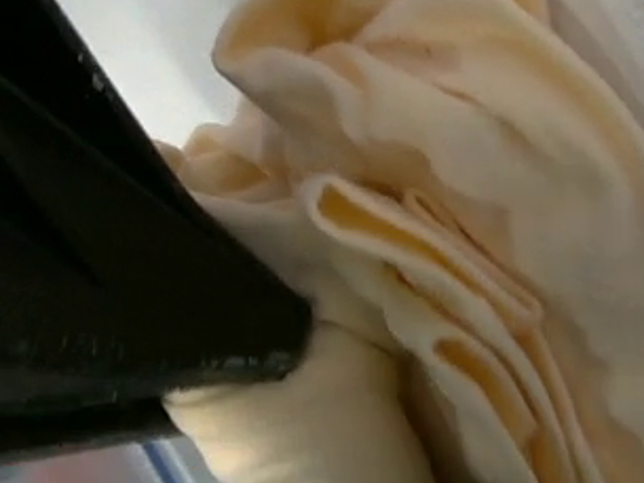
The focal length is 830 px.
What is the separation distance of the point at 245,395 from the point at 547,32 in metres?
0.06

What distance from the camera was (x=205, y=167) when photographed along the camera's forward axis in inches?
5.34

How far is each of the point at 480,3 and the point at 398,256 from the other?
3.5 cm

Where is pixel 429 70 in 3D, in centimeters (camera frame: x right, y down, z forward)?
(1.5, -2.3, 11.1)

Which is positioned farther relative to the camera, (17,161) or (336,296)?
(336,296)

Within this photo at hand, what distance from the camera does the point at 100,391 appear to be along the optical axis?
9.5 cm

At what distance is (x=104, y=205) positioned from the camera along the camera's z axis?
0.328ft

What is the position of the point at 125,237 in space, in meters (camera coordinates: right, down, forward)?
(-0.023, -0.001, 0.101)

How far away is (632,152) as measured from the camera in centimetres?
10.0

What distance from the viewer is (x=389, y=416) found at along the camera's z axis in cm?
11.9

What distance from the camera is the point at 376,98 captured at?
4.40 inches

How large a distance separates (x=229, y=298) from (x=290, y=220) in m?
0.02

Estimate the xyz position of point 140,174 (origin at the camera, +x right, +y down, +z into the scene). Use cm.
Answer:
(-2.3, -0.9, 10.5)

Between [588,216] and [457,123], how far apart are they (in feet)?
0.07

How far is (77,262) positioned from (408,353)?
0.161 ft

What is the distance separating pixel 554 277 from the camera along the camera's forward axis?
11.0cm

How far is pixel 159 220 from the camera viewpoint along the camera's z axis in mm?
106

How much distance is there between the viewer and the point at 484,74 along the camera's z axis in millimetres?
107

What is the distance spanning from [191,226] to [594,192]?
0.05 m

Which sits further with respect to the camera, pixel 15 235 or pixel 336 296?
pixel 336 296
